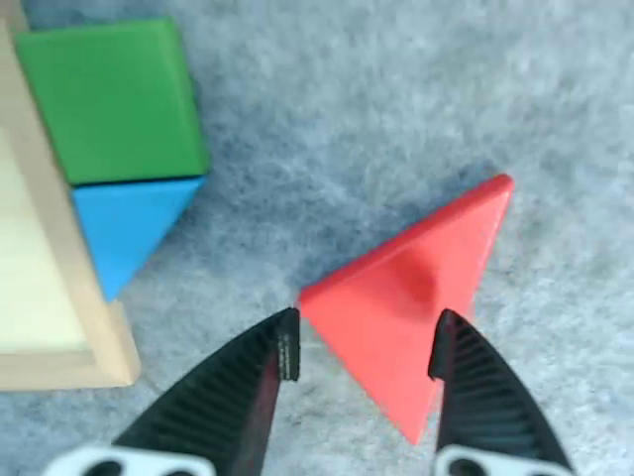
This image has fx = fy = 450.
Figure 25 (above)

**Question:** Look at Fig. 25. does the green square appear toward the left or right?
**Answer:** left

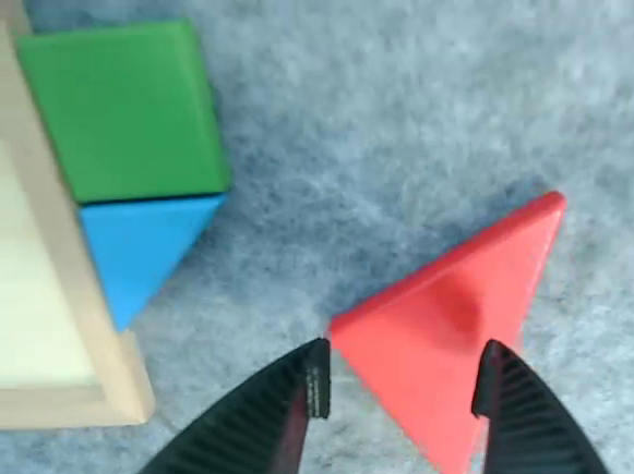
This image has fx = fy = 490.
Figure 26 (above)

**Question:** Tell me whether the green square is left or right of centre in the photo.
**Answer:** left

